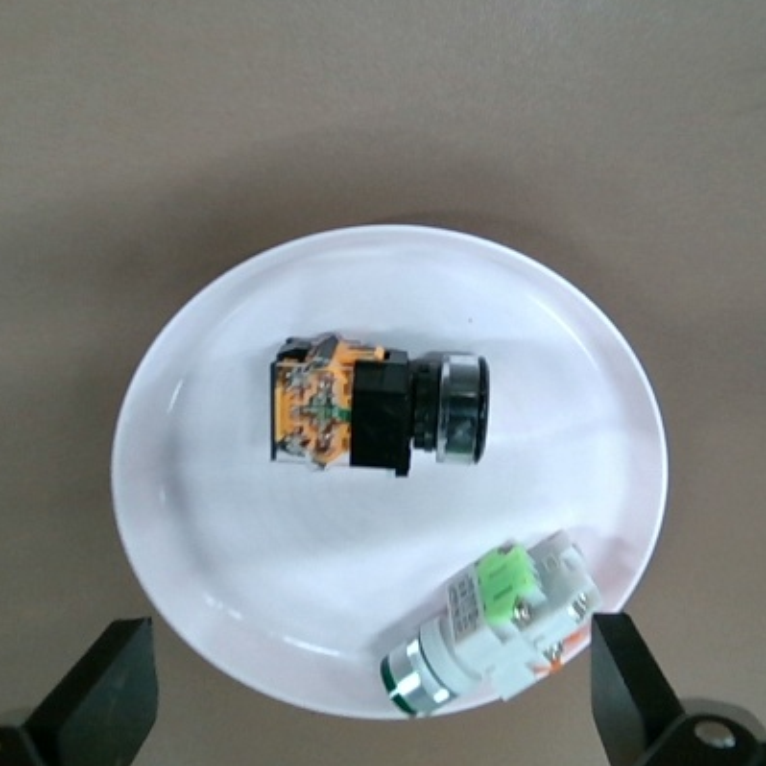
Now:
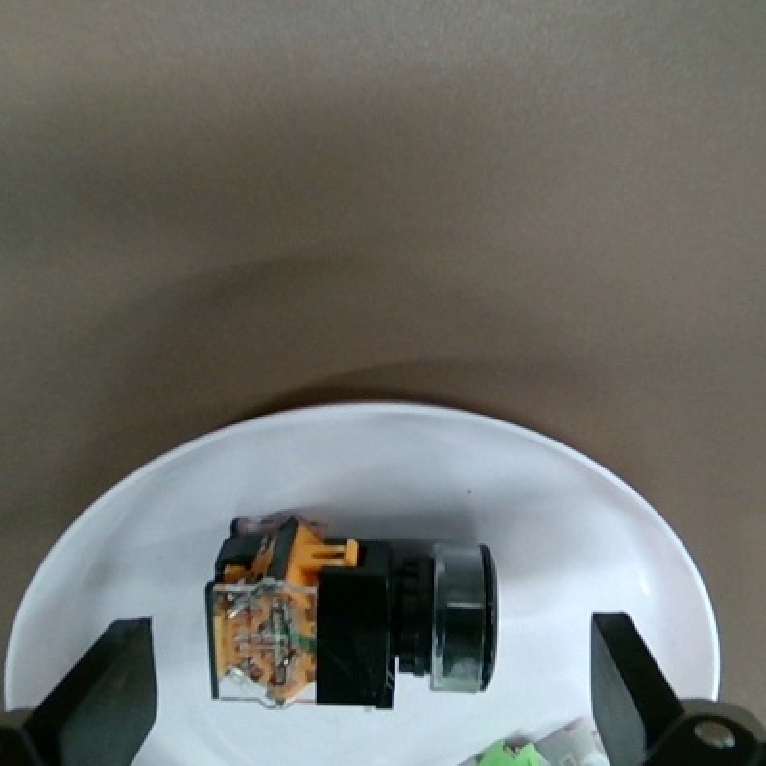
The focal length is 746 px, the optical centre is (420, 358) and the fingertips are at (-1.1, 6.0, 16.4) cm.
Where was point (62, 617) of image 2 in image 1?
[155, 418]
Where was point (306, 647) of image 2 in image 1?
[343, 418]
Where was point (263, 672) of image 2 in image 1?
[310, 439]
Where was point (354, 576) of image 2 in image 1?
[381, 364]
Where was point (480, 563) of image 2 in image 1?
[477, 367]
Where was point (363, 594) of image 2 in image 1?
[387, 376]
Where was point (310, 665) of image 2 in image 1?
[345, 433]
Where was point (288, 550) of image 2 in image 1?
[332, 351]
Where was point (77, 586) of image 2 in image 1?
[166, 391]
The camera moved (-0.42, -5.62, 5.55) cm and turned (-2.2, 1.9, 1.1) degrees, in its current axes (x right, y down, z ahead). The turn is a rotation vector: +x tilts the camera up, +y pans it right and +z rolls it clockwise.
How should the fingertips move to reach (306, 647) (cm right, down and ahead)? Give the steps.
Same point in image 1: (343, 418)
Lens distortion: small
Corrected for the turn = (343, 418) rotated by (2.2, -1.9, -1.1) degrees = (319, 391)
Parallax in y = 391 − 647 = -256 px
Pixels from centre = 391 − 358 = 33 px
Depth = (focal length × move down − pixels from centre × move ahead) ÷ parallax = (746 × (-5.62) − 33 × 5.55) ÷ (-256) = (-4192.52 − 183.15) ÷ (-256) = -4375.67 ÷ (-256) = 17.1 cm
Right of the camera = (x − centre x) × depth ÷ focal length = (306 − 420) × 17.1 ÷ 746 = -2.6 cm
Down from the camera = (y − centre y) × depth ÷ focal length = (647 − 358) × 17.1 ÷ 746 = 6.6 cm
From the fingertips = (right, down, depth) − fingertips = (-2.6, 6.6, 17.1) − (-1.1, 6.0, 16.4) = (-1.5, 0.6, 0.7) cm
Would closing now pinch that exact spot? maybe
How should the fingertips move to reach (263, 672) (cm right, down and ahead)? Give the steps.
Same point in image 1: (310, 439)
Lens distortion: small
Corrected for the turn = (310, 439) rotated by (2.2, -1.9, -1.1) degrees = (286, 413)
Parallax in y = 413 − 672 = -259 px
Pixels from centre = 413 − 358 = 55 px
Depth = (focal length × move down − pixels from centre × move ahead) ÷ parallax = (746 × (-5.62) − 55 × 5.55) ÷ (-259) = (-4192.52 − 305.25) ÷ (-259) = -4497.77 ÷ (-259) = 17.4 cm
Right of the camera = (x − centre x) × depth ÷ focal length = (263 − 420) × 17.4 ÷ 746 = -3.7 cm
Down from the camera = (y − centre y) × depth ÷ focal length = (672 − 358) × 17.4 ÷ 746 = 7.3 cm
From the fingertips = (right, down, depth) − fingertips = (-3.7, 7.3, 17.4) − (-1.1, 6.0, 16.4) = (-2.6, 1.3, 1.0) cm
Would closing now pinch that exact spot? maybe
